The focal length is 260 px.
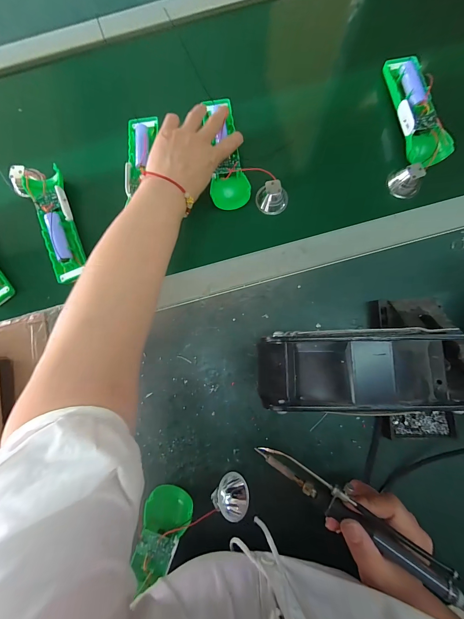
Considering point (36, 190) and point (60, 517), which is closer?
point (60, 517)

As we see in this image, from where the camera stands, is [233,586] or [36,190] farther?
[36,190]

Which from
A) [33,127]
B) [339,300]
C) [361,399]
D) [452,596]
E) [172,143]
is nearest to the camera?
[361,399]

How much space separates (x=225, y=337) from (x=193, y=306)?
59 millimetres

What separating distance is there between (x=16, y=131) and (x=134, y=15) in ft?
1.109

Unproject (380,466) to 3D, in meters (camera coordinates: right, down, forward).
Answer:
(0.170, 0.181, 0.303)

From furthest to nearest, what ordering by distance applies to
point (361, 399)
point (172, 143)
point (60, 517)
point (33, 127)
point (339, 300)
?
point (33, 127) > point (339, 300) > point (172, 143) > point (361, 399) > point (60, 517)

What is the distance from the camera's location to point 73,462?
0.136 m

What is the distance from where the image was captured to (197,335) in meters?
0.334

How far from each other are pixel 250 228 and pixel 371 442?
1.222ft

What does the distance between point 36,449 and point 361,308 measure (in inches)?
13.31

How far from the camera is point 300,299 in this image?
33.6 cm

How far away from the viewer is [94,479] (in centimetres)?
13.4

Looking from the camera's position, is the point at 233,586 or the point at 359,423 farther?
the point at 359,423

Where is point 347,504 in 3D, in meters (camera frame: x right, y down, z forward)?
(0.104, 0.176, 0.237)

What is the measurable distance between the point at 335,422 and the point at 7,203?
76.5cm

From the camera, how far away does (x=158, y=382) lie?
0.326 metres

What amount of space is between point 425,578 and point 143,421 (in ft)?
0.959

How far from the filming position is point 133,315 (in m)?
0.213

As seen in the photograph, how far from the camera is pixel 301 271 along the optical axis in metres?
0.338

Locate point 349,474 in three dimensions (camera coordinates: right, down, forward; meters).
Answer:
(0.133, 0.188, 0.300)

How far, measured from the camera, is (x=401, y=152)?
1.157 feet

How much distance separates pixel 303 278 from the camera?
1.110 ft
